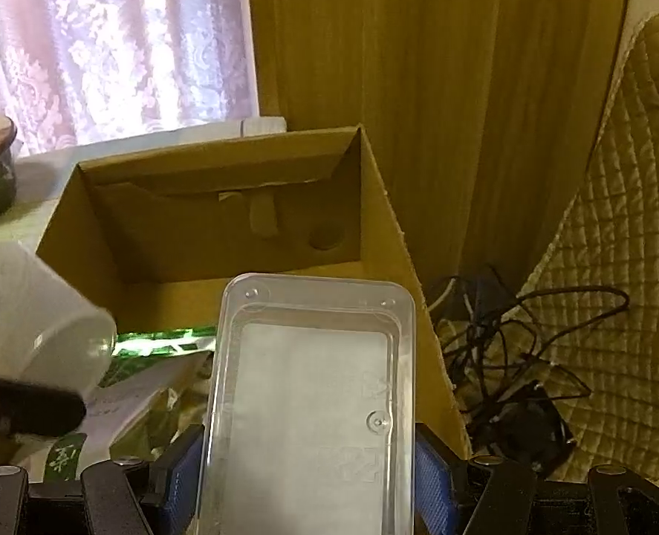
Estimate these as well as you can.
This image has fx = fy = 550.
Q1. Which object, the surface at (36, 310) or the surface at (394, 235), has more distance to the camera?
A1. the surface at (394, 235)

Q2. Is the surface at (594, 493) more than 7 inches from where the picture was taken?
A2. no

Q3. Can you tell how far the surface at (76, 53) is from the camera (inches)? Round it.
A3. approximately 53 inches

